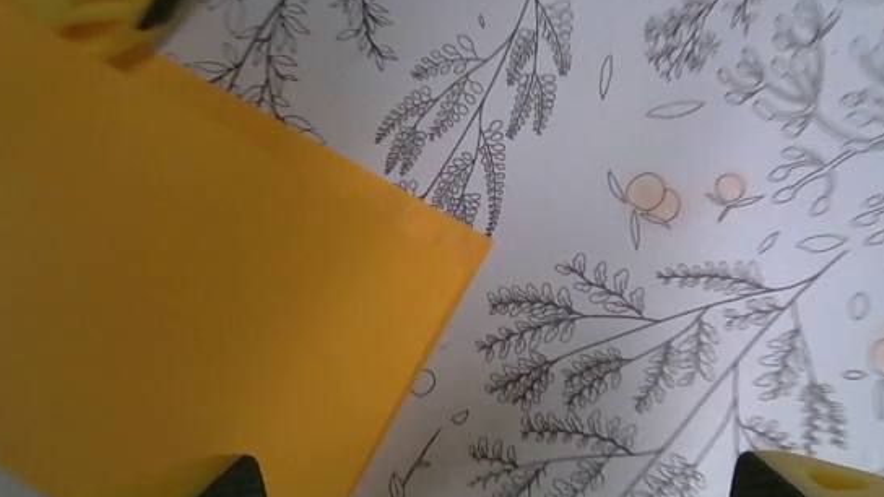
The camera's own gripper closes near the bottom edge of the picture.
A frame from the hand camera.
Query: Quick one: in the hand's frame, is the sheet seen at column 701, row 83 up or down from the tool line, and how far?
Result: Up 41 mm.
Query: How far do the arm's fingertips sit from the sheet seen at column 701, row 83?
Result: Approximately 109 mm.
